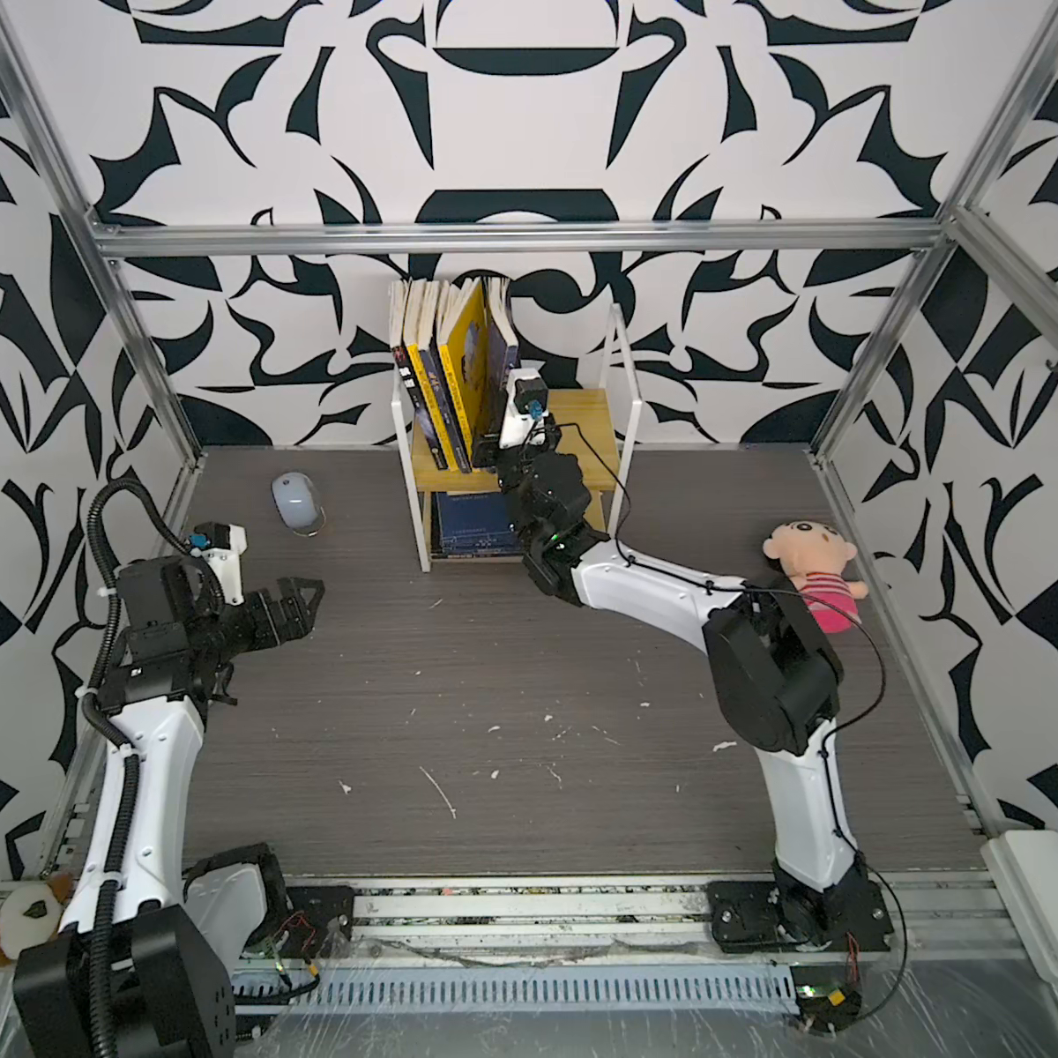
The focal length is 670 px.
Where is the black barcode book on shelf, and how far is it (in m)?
(405, 359), 0.783 m
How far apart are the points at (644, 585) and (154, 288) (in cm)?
86.2
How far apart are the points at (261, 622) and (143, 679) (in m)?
0.162
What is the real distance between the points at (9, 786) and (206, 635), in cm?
37.7
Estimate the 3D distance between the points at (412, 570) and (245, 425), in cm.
45.5
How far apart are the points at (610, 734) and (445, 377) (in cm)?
51.8
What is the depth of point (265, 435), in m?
1.266
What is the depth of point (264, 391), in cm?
118.0
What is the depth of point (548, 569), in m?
0.724
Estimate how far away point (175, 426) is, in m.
1.205
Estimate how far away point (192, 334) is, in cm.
110.2
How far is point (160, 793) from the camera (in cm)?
47.6
